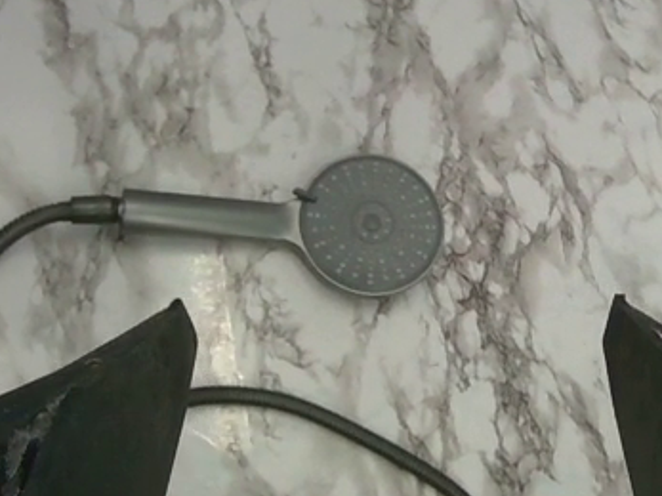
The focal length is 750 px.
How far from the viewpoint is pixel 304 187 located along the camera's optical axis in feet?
2.053

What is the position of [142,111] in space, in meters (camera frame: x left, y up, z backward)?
(0.147, 0.108, -0.610)

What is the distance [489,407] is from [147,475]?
0.510 m

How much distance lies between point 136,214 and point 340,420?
0.211 metres

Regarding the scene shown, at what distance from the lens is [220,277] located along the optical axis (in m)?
0.585

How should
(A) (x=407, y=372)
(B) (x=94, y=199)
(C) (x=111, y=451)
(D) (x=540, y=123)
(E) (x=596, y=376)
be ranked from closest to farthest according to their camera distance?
(C) (x=111, y=451)
(B) (x=94, y=199)
(A) (x=407, y=372)
(E) (x=596, y=376)
(D) (x=540, y=123)

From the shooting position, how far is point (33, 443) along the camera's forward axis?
0.312 feet

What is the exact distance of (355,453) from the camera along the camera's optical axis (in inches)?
22.41

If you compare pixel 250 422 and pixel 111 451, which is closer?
pixel 111 451

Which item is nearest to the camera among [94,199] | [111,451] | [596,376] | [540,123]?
[111,451]

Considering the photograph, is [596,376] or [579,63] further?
[579,63]

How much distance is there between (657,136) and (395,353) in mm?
376

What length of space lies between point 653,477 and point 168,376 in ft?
0.278

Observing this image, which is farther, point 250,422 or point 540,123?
point 540,123

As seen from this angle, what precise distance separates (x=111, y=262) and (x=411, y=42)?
334 mm

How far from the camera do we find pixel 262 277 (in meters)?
0.593

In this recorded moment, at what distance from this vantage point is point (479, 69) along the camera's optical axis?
707 mm

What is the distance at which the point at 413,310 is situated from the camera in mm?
615

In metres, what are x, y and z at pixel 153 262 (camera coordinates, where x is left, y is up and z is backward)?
(0.130, -0.010, -0.577)

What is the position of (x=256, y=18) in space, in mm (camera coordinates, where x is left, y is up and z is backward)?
(64, 201, -662)

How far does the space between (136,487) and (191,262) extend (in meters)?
0.465

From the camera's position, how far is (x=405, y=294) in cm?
61.7

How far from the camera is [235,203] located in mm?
580
